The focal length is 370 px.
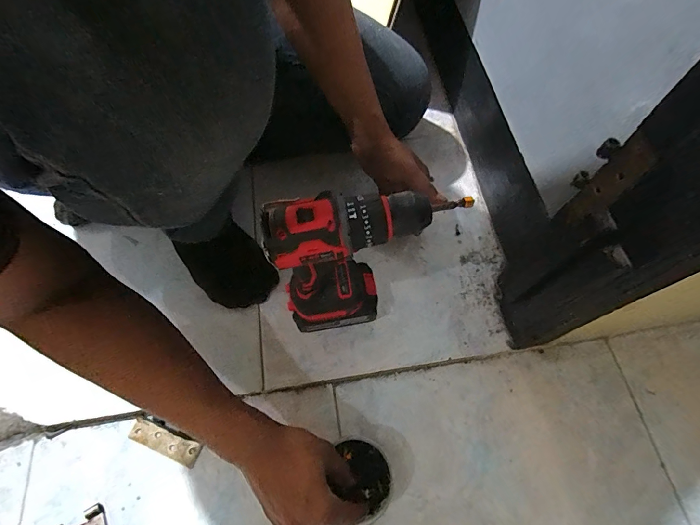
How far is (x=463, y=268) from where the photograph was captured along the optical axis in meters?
0.560

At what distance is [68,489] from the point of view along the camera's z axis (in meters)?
0.460

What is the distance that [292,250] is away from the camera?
1.019ft

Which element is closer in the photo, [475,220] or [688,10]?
[688,10]

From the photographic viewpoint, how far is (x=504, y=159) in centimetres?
52.1

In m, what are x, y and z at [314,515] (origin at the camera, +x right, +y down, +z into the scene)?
(-0.033, 0.239, 0.346)

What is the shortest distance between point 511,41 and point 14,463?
2.748 feet

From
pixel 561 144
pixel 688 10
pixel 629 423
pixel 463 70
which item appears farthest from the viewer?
pixel 463 70

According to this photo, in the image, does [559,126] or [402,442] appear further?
[402,442]

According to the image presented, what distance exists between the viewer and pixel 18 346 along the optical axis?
1.698 ft

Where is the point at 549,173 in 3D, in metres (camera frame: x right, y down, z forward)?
(0.235, -0.105, 0.433)

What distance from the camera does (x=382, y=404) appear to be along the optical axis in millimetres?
498

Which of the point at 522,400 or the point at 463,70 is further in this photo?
the point at 463,70

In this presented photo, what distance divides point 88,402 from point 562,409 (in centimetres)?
63.6

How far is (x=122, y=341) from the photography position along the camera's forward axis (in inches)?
13.52

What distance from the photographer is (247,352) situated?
20.32 inches

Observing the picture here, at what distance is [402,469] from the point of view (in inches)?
18.22

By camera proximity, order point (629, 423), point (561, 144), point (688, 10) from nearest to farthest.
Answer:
point (688, 10) < point (561, 144) < point (629, 423)

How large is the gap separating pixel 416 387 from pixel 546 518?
0.210 meters

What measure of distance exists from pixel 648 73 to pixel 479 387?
39.1cm

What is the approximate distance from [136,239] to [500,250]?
22.61 inches

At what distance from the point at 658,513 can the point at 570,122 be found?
476 mm

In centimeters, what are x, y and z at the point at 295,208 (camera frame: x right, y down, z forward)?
(-4.6, -4.5, 30.9)
